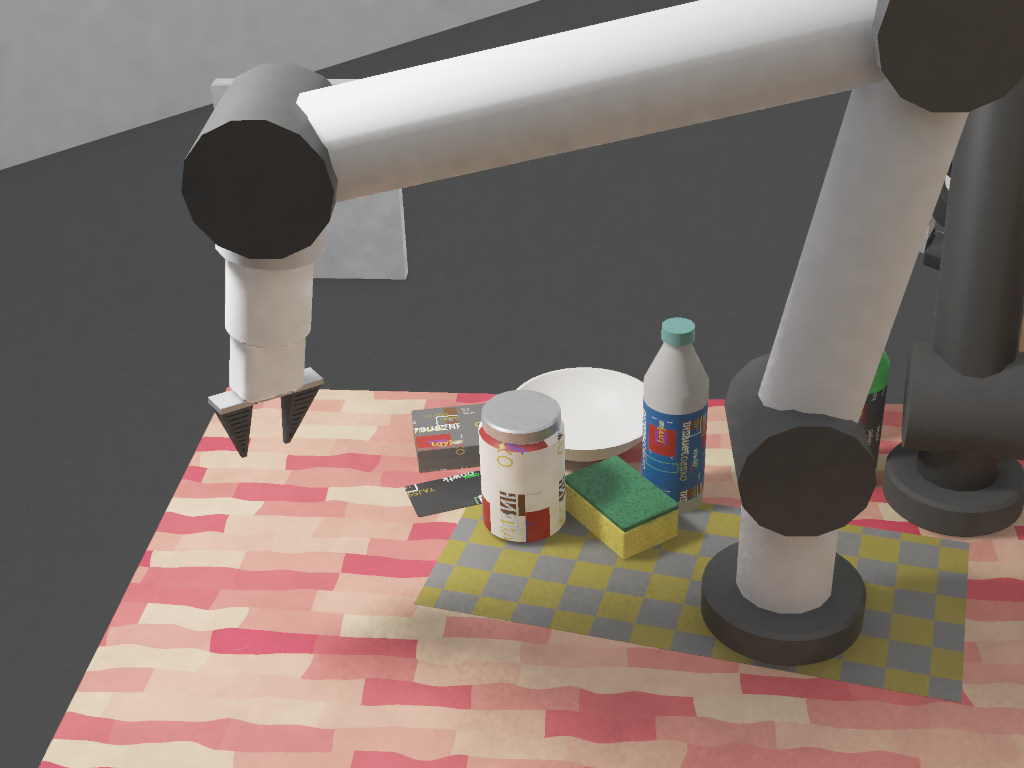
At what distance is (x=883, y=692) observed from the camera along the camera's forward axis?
1.16 m

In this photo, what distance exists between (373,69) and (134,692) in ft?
12.95

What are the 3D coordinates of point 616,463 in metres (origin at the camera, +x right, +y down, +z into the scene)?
(0.101, 0.077, 1.377)

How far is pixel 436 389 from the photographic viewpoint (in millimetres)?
3102

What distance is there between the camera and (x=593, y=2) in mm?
5479

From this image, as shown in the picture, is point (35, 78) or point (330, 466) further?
point (35, 78)

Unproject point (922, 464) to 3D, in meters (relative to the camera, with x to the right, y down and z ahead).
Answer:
(0.388, 0.076, 1.347)

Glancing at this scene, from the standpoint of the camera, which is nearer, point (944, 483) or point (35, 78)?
point (944, 483)

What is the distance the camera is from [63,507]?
277.0 centimetres

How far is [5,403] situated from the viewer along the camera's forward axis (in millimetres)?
3103

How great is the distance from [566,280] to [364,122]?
2.55 meters

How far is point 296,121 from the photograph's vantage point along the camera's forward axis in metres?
0.98

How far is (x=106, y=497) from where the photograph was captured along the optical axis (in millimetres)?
2794

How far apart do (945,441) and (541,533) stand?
37.9 centimetres

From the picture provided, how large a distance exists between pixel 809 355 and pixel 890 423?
0.46 meters

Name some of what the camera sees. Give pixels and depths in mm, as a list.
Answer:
- bowl (594,410): 1517 mm
- card (446,494): 1405 mm

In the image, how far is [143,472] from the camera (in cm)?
286.4

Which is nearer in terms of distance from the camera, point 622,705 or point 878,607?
point 622,705
